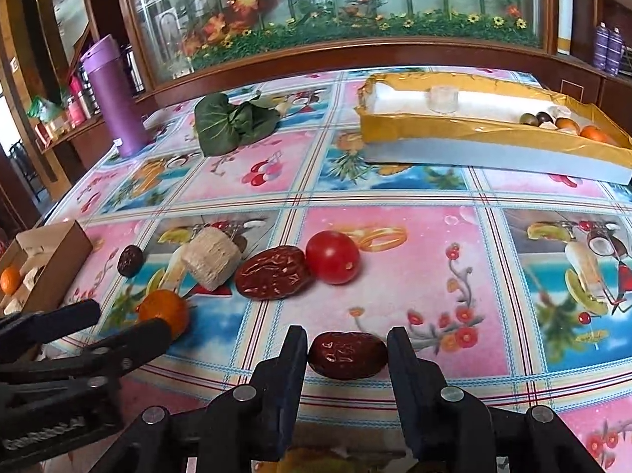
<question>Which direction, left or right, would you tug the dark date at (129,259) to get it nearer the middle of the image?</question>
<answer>right</answer>
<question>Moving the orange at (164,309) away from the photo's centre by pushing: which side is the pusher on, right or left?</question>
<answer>right</answer>
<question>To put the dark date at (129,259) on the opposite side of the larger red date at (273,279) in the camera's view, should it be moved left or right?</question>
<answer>right</answer>
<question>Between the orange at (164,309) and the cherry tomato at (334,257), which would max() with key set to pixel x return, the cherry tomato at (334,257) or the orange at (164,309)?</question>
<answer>the cherry tomato</answer>
